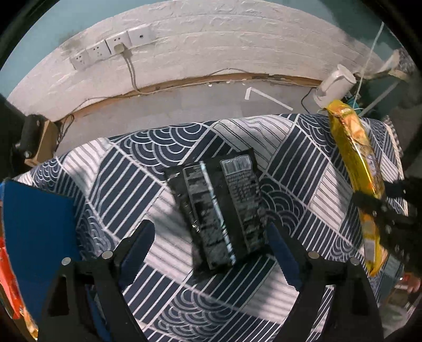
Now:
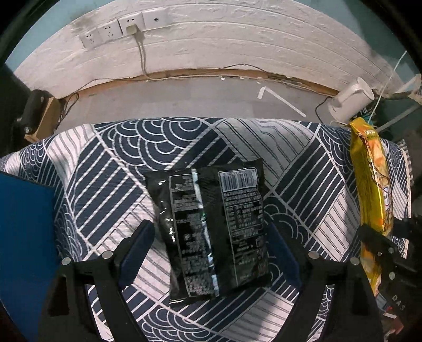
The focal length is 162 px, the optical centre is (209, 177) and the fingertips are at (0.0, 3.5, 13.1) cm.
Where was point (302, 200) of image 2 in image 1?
[292, 178]
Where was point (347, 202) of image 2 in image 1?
[335, 177]
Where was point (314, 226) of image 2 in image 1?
[308, 200]
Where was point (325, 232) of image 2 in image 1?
[319, 205]
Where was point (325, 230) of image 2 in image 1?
[319, 202]
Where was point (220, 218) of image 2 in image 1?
[227, 195]
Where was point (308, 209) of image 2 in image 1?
[299, 185]
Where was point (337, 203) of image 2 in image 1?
[326, 178]
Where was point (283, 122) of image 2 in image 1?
[266, 117]
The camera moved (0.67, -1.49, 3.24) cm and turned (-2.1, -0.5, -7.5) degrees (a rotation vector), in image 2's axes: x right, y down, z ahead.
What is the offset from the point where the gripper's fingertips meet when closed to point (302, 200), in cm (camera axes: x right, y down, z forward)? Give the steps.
Match in image 1: (292, 178)
Lens distortion: too large to triangulate
Estimated depth ≈ 13.7 cm
Right of the camera ≈ 8.9 cm
Down from the camera ≈ 2.3 cm
From the fingertips = (right, down, depth) - fingertips = (8.9, 2.3, 13.7) - (0.0, 3.5, 13.1) = (8.9, -1.2, 0.6) cm
Between the fingers? no
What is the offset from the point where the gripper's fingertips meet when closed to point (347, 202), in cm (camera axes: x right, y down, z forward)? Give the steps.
Match in image 1: (335, 177)
Lens distortion: too large to triangulate
Estimated depth ≈ 14.2 cm
Right of the camera ≈ 16.7 cm
Down from the camera ≈ 3.1 cm
From the fingertips = (right, down, depth) - fingertips = (16.7, 3.1, 14.2) - (0.0, 3.5, 13.1) = (16.7, -0.4, 1.1) cm
Between the fingers? no
